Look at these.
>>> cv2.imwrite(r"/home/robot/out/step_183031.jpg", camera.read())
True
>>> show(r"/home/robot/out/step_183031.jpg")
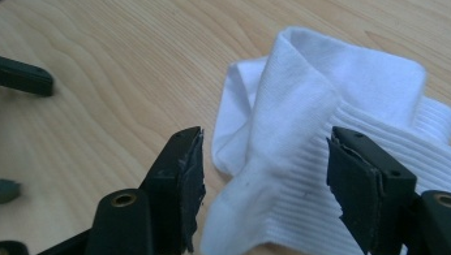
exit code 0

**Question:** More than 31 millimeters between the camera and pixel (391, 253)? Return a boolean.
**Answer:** true

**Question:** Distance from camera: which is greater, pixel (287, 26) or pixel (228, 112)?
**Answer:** pixel (287, 26)

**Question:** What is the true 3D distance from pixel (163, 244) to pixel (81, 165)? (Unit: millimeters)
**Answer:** 149

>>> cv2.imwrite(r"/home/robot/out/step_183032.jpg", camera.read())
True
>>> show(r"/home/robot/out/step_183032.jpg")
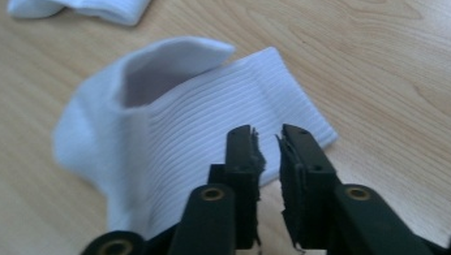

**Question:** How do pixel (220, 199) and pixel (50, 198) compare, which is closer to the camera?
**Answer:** pixel (220, 199)

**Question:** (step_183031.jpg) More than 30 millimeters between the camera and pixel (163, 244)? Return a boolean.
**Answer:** true

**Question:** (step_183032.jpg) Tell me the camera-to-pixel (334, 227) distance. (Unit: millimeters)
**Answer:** 70

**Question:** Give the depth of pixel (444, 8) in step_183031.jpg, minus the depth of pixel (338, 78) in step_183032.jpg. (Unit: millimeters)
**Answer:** 36

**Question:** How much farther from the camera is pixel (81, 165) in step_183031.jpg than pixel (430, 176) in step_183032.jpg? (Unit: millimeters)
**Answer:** 58

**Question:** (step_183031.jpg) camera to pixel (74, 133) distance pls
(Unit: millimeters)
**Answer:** 211

